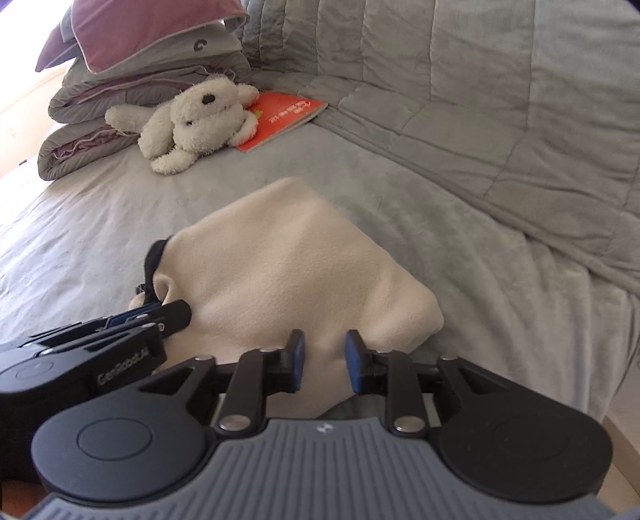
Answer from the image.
the folded cream fleece garment at pixel (288, 255) to the red booklet at pixel (283, 115) dist	36.4 centimeters
farther item, the white plush toy at pixel (196, 119) vs the red booklet at pixel (283, 115)	The red booklet
sensor-to-folded cream fleece garment at pixel (288, 255) distance	18.6 centimeters
real distance the spot at pixel (243, 274) to the white plush toy at pixel (196, 119)	33.2 centimeters
distance camera to the spot at pixel (392, 485)	4.0 centimeters
the spot at pixel (533, 116)/the spot at pixel (427, 462) closer to camera	The spot at pixel (427, 462)
